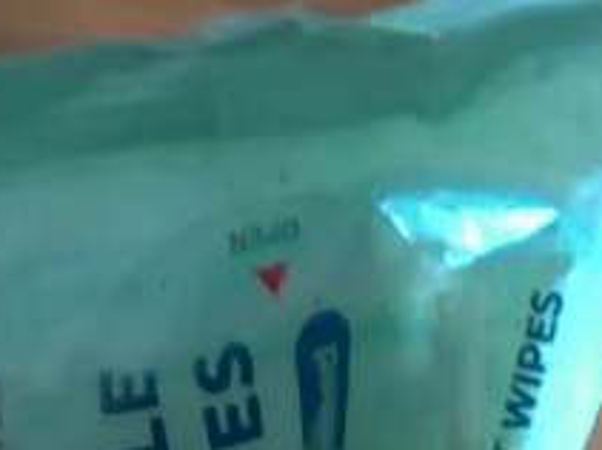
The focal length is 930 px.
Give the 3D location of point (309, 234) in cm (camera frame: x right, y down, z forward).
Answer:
(0.1, 0.1, 7.2)

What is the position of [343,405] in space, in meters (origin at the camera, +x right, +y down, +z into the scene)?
(0.003, 0.014, 0.072)

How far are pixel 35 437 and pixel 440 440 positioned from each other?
31 mm

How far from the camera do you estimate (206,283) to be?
7.0cm

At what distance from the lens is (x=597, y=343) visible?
0.08 m

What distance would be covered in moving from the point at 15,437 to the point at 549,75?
0.06 m

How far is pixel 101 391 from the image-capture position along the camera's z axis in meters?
0.07

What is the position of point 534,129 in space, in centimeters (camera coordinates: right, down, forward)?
(2.0, -0.8, 8.3)

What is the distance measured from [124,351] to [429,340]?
2.4 cm

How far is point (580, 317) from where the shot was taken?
78 millimetres

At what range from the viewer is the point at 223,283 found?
7.0 cm

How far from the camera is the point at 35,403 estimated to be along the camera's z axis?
6.7 cm

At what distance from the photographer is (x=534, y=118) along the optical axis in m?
0.08

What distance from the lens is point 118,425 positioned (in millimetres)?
67

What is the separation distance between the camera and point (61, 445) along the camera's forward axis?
0.218ft

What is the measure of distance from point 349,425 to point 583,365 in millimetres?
20
